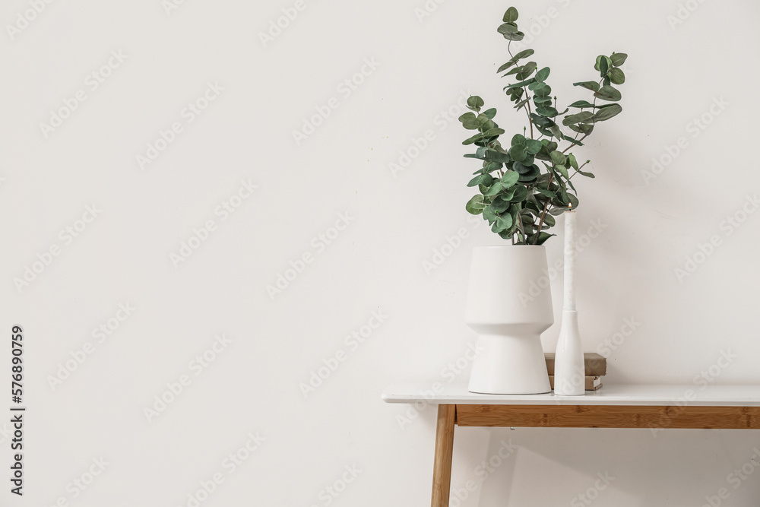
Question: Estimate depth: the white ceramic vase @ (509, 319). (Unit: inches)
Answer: 70.7

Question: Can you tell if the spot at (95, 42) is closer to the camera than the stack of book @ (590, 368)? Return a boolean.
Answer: False

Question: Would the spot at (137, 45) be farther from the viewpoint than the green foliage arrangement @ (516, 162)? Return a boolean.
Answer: True

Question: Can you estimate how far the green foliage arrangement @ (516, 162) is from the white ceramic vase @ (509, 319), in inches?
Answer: 12.6

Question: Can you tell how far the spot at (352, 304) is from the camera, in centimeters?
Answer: 204.2

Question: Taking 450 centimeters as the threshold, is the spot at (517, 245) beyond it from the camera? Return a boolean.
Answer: False

